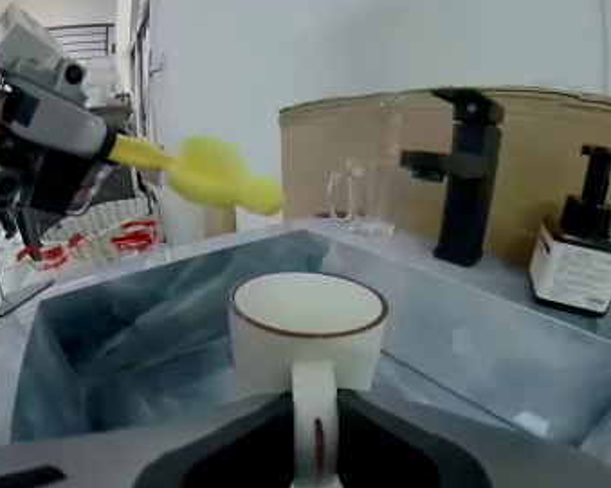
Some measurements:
- Which one is more in the foreground, the spot at x=332, y=83 or the spot at x=121, y=108?
= spot at x=332, y=83
- Looking at this photo, what's the depth of the spot at x=269, y=153? Use centimetres. Round it. Just the number.
= 71
- Tell me the distance from the viewpoint to the spot at x=328, y=148. Use centimetres. Round it. Just the number.
= 50
- Depth-wise, which is further back, the spot at x=507, y=393 or the spot at x=217, y=197?
= spot at x=507, y=393
